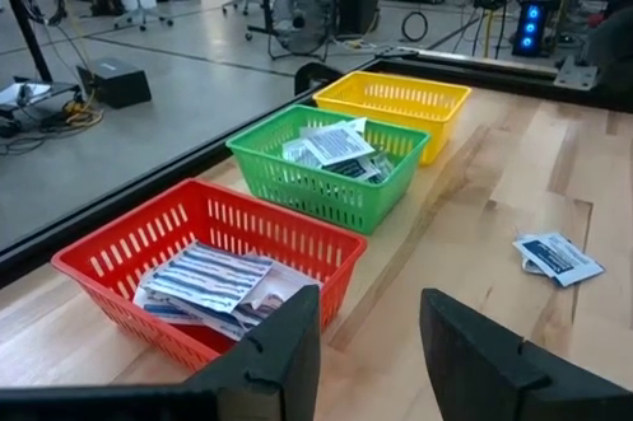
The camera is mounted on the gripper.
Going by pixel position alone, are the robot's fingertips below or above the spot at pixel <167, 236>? The robot's fingertips appear below the spot at pixel <167, 236> in the picture.
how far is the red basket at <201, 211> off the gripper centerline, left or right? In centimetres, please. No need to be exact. It's 11 centimetres left.
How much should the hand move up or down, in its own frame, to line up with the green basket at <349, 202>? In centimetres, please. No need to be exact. Shift 3 centimetres down.
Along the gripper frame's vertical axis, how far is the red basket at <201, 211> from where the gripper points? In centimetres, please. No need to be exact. It's 4 centimetres down.
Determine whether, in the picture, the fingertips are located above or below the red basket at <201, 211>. The fingertips appear below the red basket at <201, 211> in the picture.
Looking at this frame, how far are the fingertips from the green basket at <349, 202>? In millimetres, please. 221 millimetres.
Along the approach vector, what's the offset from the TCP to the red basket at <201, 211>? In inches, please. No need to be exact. 8 inches or so.
